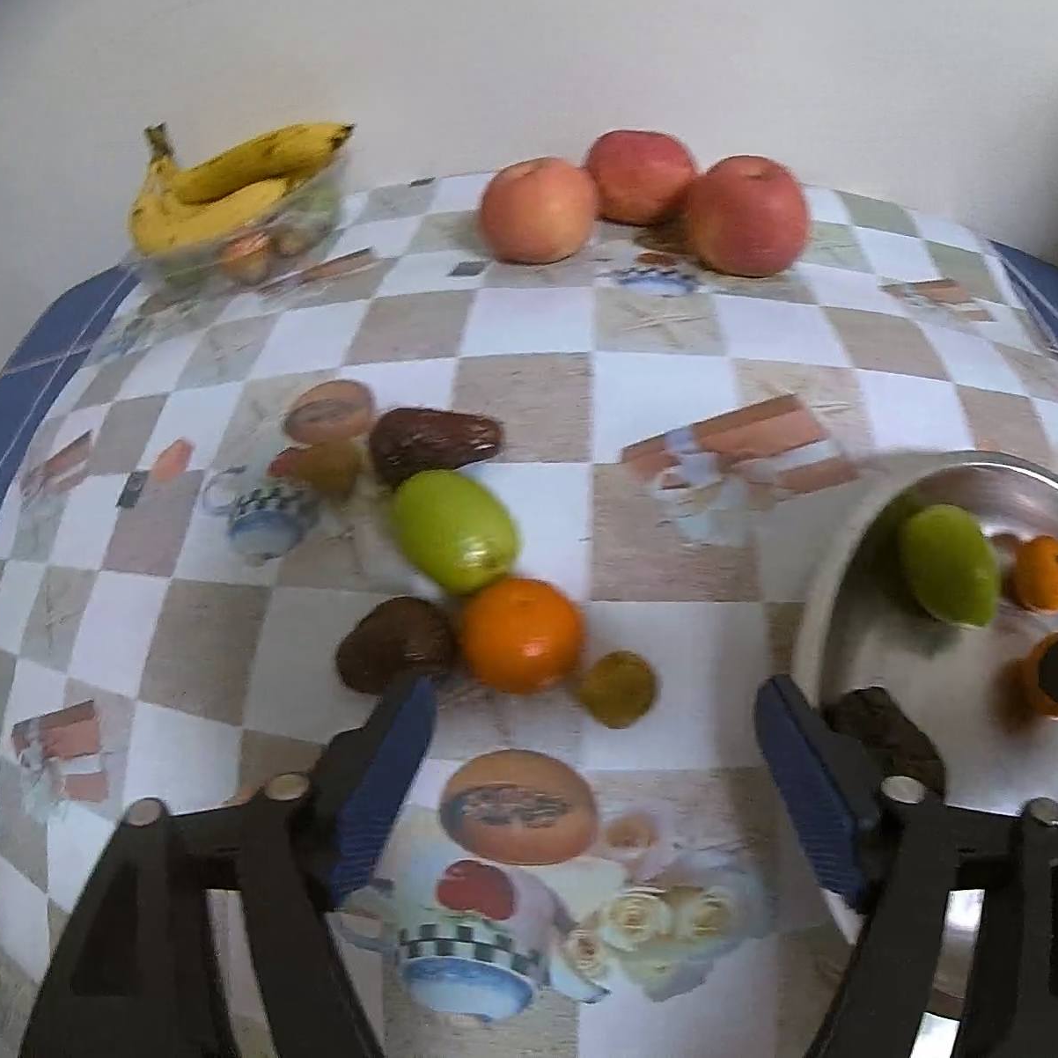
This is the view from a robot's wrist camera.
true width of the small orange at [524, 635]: 1.5 inches
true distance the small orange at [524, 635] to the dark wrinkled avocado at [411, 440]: 3.6 inches
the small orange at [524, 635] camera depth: 6.3 inches
